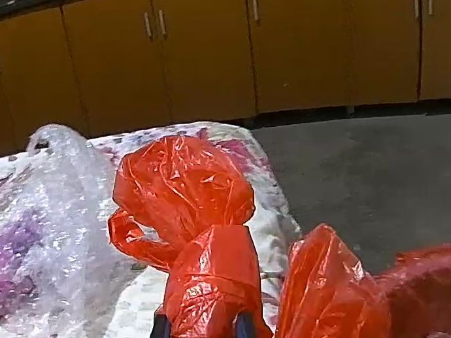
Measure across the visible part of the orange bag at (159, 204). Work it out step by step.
True size ≈ 5.6 cm
Edge pixels: (110, 236), (232, 159)
Apparent size = √((232 - 110)² + (236 - 159)²) = 144 px
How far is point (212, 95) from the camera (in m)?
1.67
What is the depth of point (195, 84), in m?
1.64
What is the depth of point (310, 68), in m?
1.60
